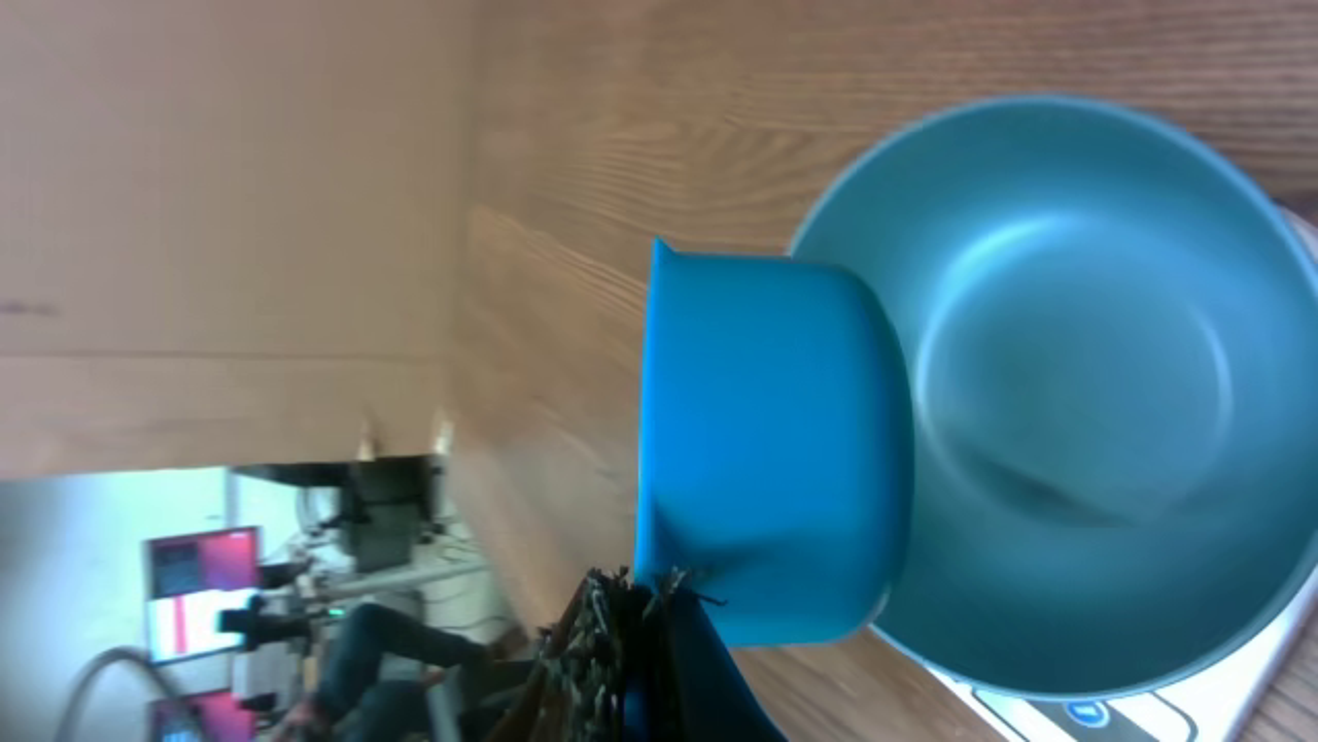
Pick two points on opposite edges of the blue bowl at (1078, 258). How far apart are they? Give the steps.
Physical span ≈ 14.8 cm
Edge pixels: (1017, 98), (1149, 688)
Apparent span = sqrt((1149 - 1017)^2 + (688 - 98)^2) = 605 px
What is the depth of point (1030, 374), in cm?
23.8
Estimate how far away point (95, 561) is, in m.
2.65
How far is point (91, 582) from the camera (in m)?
2.66
